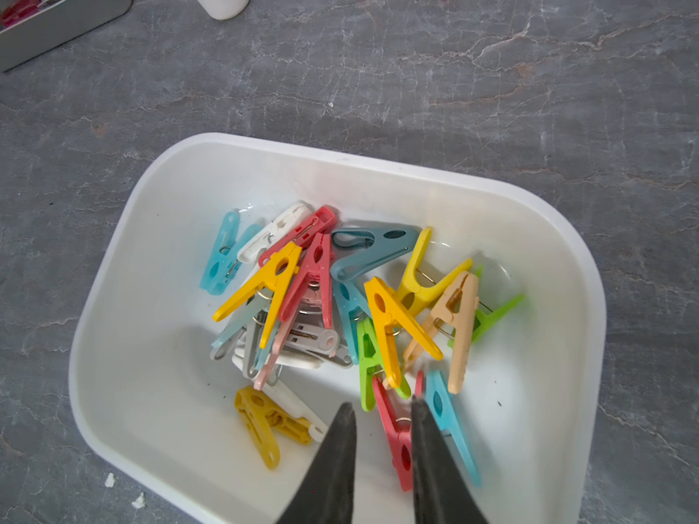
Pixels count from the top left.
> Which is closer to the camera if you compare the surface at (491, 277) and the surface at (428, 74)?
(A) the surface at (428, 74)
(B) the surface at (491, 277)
B
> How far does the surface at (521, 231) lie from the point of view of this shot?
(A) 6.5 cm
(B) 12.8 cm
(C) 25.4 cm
B
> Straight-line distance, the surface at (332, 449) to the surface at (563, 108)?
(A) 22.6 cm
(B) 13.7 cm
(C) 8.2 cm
A
